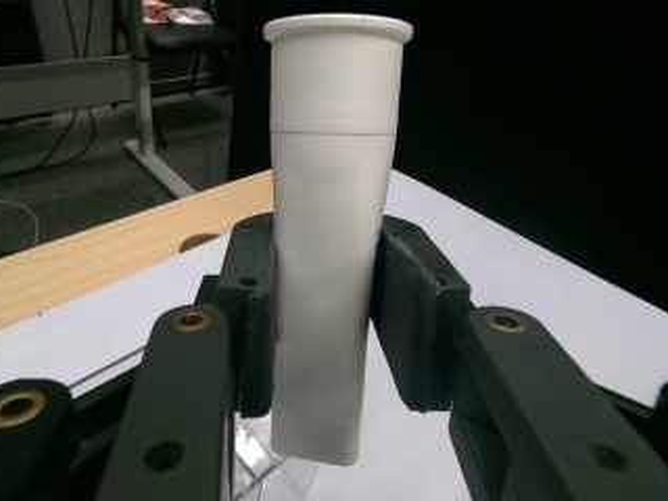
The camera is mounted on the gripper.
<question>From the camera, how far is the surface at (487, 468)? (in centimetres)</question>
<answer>I'd estimate 6.8 centimetres.</answer>
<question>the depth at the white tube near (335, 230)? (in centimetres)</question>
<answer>The camera is 9.3 centimetres from the white tube near (335, 230).</answer>
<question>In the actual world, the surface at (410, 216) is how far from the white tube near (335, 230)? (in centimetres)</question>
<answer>38.4 centimetres or so.</answer>
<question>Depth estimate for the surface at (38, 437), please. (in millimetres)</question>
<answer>Estimated at 51 millimetres.</answer>
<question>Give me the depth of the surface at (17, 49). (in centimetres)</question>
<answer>Maybe 138.9 centimetres.</answer>
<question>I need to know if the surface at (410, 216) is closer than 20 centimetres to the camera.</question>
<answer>No</answer>
